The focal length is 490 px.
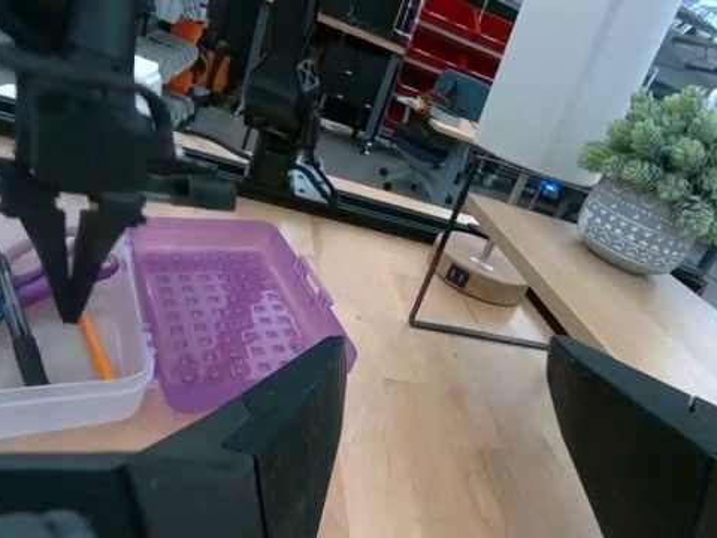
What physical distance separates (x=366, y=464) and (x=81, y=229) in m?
0.231

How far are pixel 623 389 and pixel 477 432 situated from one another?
324 millimetres

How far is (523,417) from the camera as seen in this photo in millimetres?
409

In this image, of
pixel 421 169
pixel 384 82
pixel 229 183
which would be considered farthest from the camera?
pixel 384 82

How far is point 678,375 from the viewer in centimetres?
24.0

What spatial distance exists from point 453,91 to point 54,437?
342.7 cm

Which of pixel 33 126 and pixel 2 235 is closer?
pixel 33 126

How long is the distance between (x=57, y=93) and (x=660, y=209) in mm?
382

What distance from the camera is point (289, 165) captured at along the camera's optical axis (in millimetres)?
624

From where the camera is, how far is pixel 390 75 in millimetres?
3511

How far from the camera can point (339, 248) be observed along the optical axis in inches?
22.89

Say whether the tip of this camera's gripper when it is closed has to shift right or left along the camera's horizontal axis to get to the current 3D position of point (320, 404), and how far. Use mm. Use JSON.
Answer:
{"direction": "left", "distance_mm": 26}

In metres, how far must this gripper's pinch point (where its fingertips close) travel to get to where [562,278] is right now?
0.237

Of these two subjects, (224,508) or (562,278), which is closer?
(224,508)

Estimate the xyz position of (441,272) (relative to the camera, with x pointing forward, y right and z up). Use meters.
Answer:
(0.600, 0.105, -0.005)

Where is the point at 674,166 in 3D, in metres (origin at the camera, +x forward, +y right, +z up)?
(0.322, 0.224, 0.073)

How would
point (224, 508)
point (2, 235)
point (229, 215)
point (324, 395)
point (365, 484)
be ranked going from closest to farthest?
1. point (224, 508)
2. point (324, 395)
3. point (365, 484)
4. point (2, 235)
5. point (229, 215)

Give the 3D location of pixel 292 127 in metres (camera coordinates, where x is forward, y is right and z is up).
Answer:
(0.585, -0.078, 0.169)

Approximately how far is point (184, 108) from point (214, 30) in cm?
67.8

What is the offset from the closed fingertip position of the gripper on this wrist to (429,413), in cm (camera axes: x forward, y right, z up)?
(27.0, 3.7, -9.5)

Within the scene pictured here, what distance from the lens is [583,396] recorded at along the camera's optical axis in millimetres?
85

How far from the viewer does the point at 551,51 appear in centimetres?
47.3

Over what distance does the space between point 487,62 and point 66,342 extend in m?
3.801

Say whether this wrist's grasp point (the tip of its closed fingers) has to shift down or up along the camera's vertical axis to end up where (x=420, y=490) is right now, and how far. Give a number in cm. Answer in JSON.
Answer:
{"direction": "down", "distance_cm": 12.5}

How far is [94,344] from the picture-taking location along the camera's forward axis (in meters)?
0.323

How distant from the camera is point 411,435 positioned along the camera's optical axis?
13.72 inches

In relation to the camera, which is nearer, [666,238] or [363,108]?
[666,238]
